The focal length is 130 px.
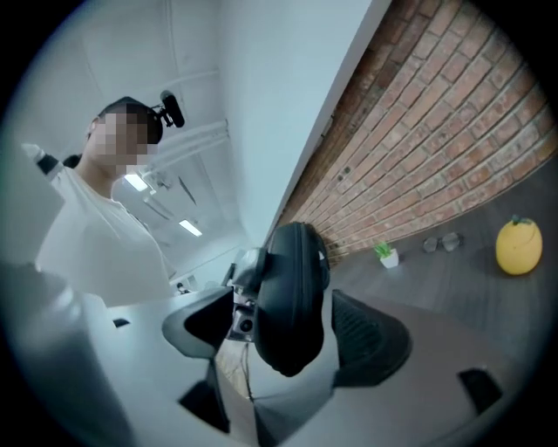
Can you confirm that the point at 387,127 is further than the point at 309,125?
No

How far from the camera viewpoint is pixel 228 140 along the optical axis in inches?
68.07

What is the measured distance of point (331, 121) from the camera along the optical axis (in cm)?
54.6

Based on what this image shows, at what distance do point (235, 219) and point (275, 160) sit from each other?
14.301 feet

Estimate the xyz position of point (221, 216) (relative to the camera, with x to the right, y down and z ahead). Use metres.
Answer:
(-2.065, -0.236, 4.295)

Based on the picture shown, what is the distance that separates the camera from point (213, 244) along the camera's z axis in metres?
4.505

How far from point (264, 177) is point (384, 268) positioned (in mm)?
1175

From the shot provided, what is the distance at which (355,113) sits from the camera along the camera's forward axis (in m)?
0.432

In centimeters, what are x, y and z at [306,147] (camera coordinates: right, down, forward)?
(13.9, -41.4, 64.1)

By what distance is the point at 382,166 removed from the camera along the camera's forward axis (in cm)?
45.9

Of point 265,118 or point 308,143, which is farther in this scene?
point 265,118

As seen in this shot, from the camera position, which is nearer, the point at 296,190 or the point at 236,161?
the point at 296,190

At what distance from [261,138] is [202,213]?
3.324 m

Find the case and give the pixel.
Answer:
[292,300]

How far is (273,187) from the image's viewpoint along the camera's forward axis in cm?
116.5

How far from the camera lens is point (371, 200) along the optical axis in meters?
0.578

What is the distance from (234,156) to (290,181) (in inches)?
56.63

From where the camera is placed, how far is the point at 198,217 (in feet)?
11.574
